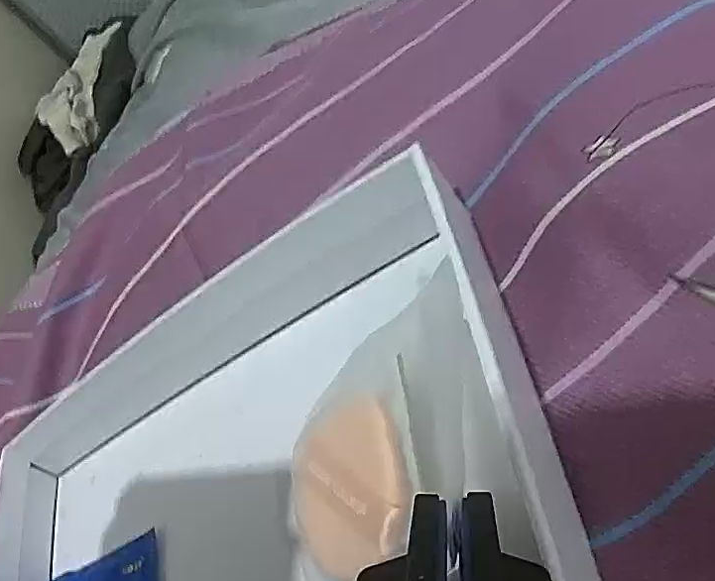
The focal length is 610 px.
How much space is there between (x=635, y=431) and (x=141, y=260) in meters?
0.24

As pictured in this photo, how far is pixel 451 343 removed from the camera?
0.512 feet

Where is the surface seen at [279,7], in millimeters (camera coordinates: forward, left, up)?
(519, 79, 262)

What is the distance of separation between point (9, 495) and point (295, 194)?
0.21 m

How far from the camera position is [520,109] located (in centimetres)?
20.4

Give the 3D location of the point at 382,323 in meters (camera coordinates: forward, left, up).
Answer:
(0.210, -0.009, -0.011)

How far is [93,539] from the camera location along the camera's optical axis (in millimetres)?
248

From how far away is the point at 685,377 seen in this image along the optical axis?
4.93 inches

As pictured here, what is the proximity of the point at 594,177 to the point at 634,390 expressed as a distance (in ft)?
0.21

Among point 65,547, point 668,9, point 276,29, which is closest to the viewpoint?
point 668,9

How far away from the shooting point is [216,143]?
12.11 inches

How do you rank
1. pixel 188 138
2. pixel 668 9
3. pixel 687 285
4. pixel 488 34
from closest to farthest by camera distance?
pixel 687 285 → pixel 668 9 → pixel 488 34 → pixel 188 138

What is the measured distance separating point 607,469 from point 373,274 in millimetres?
116

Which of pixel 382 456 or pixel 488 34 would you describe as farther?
pixel 488 34

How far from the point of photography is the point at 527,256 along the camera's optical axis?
179 millimetres

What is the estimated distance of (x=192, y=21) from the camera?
0.58 metres

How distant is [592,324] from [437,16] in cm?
17.6

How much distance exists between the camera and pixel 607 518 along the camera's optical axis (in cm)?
12.8

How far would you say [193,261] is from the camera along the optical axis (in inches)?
10.45

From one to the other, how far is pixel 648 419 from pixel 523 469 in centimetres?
4.0

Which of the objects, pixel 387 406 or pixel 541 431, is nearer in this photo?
pixel 541 431

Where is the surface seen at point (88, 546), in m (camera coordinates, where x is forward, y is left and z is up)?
(0.248, 0.130, -0.115)

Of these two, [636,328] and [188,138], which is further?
[188,138]
